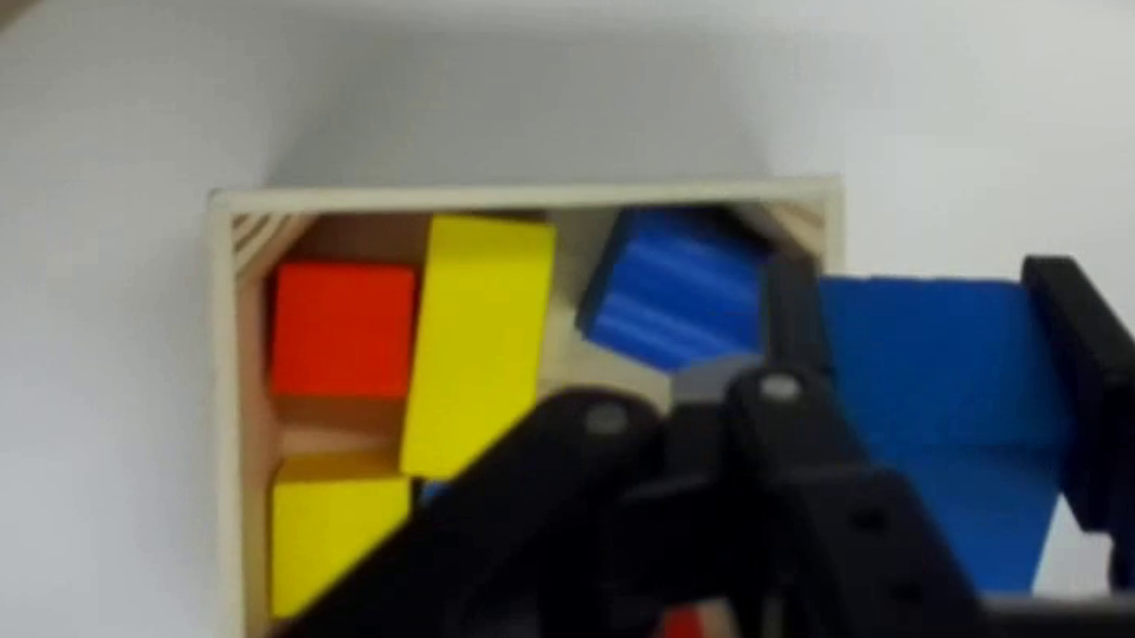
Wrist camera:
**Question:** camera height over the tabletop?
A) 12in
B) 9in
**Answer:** A) 12in

